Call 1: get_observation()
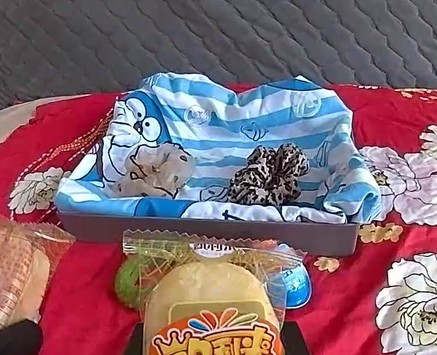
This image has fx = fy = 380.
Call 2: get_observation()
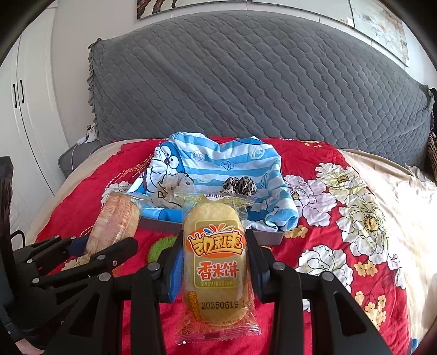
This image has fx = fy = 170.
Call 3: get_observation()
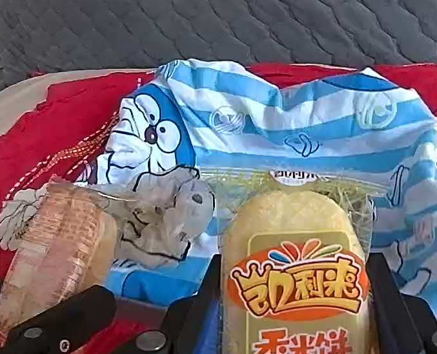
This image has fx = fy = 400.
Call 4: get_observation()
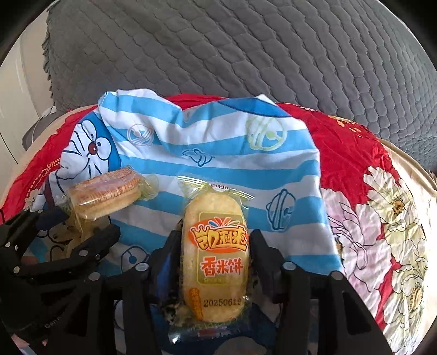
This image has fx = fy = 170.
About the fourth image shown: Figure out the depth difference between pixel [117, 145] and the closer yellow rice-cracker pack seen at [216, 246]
about 10.6 cm
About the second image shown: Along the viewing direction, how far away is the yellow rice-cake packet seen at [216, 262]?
about 8.9 cm
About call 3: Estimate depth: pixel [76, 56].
about 72.1 cm
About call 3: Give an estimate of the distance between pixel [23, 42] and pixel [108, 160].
about 56.6 cm
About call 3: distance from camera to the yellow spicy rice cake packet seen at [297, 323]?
about 9.0 cm
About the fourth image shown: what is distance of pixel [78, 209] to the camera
about 10.6 cm
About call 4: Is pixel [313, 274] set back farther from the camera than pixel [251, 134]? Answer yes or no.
no
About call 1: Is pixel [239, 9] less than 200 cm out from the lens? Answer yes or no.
yes
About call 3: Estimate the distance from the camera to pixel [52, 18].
about 69.4 cm
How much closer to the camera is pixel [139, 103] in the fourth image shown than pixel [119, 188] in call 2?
21.9 cm
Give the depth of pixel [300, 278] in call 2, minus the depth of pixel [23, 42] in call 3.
-67.5 cm
